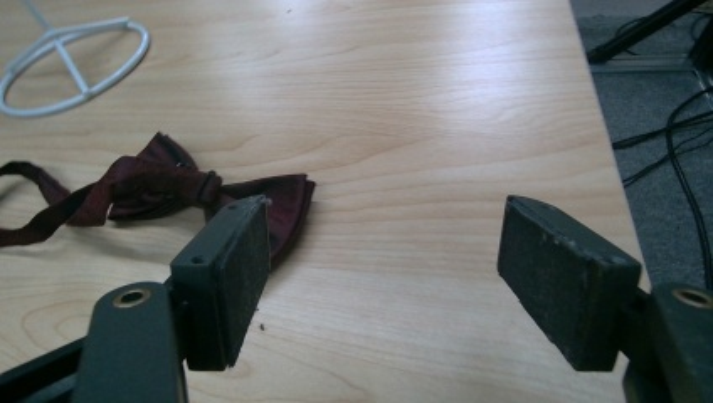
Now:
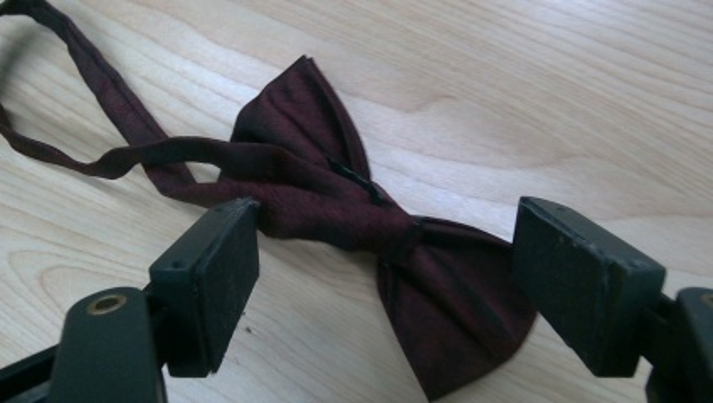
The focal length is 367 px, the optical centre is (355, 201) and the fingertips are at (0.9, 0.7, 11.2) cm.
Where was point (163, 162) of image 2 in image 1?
[73, 210]
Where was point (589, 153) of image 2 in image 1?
[340, 134]
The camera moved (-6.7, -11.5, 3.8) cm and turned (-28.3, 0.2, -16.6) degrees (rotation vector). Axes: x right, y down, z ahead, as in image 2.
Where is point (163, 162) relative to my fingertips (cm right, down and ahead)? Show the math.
Same point in image 1: (73, 210)
Lens distortion: small
Without the rotation = (73, 210) rotated by (28.3, -0.2, 16.6) degrees = (58, -87)
Disparity in y = -87 - 162 = -249 px
Pixels from centre = -87 - 201 = -288 px
Depth = (focal length * move down - pixels from centre * move ahead) / disparity = (367 * (-11.5) - (-288) * 3.8) / (-249) = (-4220.5 - (-1094.4)) / (-249) = -3126.1 / (-249) = 12.6 cm
Right of the camera = (x - centre x) * depth / focal length = (163 - 355) * 12.6 / 367 = -6.6 cm
Down from the camera = (y - centre y) * depth / focal length = (162 - 201) * 12.6 / 367 = -1.3 cm
Offset = (right, down, depth) - fingertips = (-6.6, -1.3, 12.6) - (0.9, 0.7, 11.2) = (-7.5, -2.0, 1.4) cm
Between the fingers? no
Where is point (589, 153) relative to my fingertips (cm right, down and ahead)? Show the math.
Same point in image 1: (340, 134)
Lens distortion: small
Without the rotation = (340, 134) rotated by (28.3, -0.2, 16.6) degrees = (391, -92)
Disparity in y = -92 - 153 = -245 px
Pixels from centre = -92 - 201 = -293 px
Depth = (focal length * move down - pixels from centre * move ahead) / disparity = (367 * (-11.5) - (-293) * 3.8) / (-245) = (-4220.5 - (-1113.4)) / (-245) = -3107.1 / (-245) = 12.7 cm
Right of the camera = (x - centre x) * depth / focal length = (589 - 355) * 12.7 / 367 = 8.1 cm
Down from the camera = (y - centre y) * depth / focal length = (153 - 201) * 12.7 / 367 = -1.7 cm
Offset = (right, down, depth) - fingertips = (8.1, -1.7, 12.7) - (0.9, 0.7, 11.2) = (7.2, -2.4, 1.5) cm
Between the fingers? no
